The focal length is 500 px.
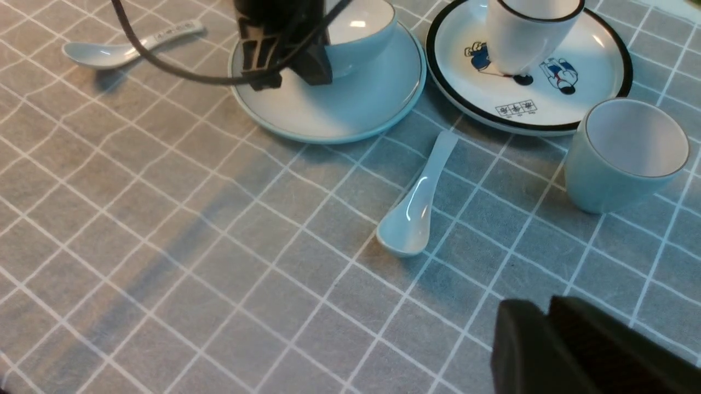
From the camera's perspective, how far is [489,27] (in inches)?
17.40

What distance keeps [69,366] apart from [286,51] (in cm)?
26.6

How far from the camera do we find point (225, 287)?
369 millimetres

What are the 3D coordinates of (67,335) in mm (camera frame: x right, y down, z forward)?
(-204, 91, 349)

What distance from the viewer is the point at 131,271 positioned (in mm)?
374

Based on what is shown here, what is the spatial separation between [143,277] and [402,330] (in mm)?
196

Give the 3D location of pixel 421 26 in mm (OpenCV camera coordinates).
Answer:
(63, -187, 517)

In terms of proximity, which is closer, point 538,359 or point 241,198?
point 538,359

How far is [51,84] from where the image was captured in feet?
1.54

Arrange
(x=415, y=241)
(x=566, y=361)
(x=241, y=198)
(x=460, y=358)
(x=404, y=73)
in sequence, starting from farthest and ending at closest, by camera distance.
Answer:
(x=404, y=73) > (x=241, y=198) > (x=415, y=241) > (x=460, y=358) > (x=566, y=361)

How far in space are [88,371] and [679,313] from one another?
0.42 meters

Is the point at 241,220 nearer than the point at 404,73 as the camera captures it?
Yes

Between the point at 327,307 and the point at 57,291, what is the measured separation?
0.649 feet

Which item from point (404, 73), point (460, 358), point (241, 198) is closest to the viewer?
point (460, 358)

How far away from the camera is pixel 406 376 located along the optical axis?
33.9cm

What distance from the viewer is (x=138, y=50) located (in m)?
0.48

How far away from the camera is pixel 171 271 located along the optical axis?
1.229 ft

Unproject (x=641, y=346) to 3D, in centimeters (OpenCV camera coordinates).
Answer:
(5.0, 2.5, 8.8)

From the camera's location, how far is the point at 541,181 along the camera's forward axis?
42.3cm

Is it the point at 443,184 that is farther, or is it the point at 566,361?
the point at 443,184

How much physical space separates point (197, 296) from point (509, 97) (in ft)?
1.06

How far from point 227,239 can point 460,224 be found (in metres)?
0.19

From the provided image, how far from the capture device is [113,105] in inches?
17.96
